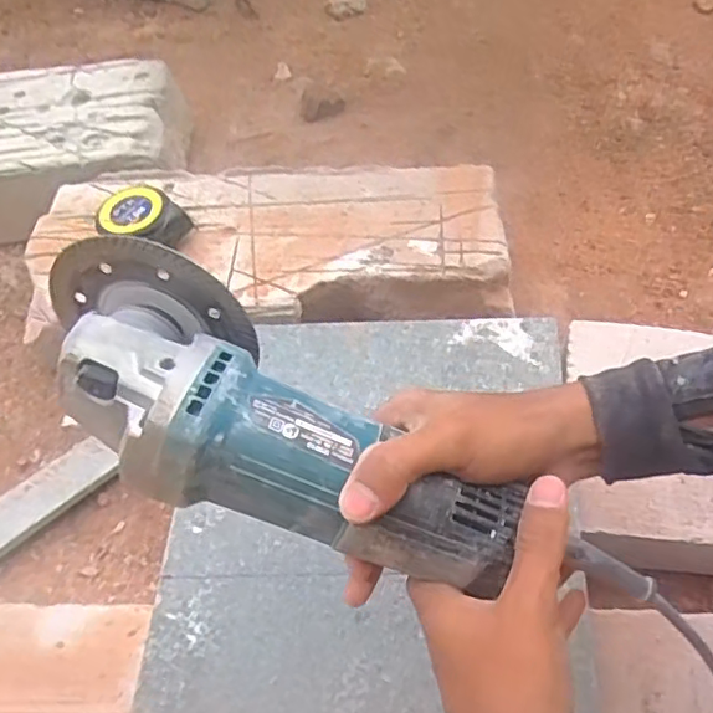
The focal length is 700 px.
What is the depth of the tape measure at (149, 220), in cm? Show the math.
Opposite edges: (97, 210), (193, 227)
Real size ≈ 9.2 cm
Size in pixels = √((193 - 97)² + (227 - 210)²) = 97 px
Distance from the camera = focal length × real size / size in pixels = 700 × 9.2 / 97 = 66.4 cm
